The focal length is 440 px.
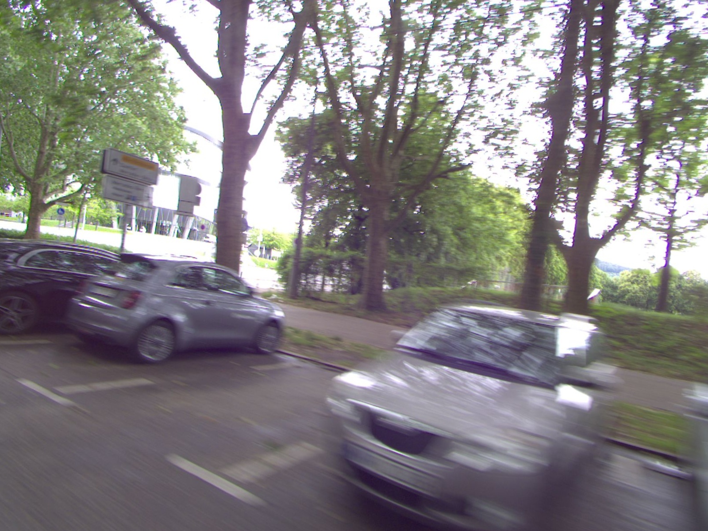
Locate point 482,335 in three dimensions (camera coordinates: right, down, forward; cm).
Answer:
(138, 72, 464)

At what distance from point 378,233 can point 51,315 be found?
1110cm

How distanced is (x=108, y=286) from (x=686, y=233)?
77.0 ft

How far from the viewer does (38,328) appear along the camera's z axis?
24.5 feet

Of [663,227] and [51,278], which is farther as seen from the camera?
[663,227]

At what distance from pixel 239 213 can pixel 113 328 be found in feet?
16.8

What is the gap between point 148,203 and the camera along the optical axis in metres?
14.1

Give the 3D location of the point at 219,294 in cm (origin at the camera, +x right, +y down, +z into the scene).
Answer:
(-218, 45, 709)

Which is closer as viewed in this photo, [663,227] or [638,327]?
[638,327]

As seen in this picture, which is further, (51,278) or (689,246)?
(689,246)

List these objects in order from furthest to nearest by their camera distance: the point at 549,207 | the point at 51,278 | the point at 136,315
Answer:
the point at 51,278, the point at 549,207, the point at 136,315

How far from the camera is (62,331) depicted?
7587 mm

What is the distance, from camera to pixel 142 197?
13.9m

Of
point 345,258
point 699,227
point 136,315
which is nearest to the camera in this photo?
point 136,315

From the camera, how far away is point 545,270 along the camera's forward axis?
21.5 feet

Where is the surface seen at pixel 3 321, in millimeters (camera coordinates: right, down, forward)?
(-5227, 811, 6588)

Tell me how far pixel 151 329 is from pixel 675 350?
596 inches

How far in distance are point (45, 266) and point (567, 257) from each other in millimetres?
12814

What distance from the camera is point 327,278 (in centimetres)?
1878

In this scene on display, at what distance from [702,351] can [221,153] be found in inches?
605

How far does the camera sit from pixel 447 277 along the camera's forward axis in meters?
16.2

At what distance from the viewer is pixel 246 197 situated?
34.4 ft

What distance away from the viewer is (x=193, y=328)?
6.63 m
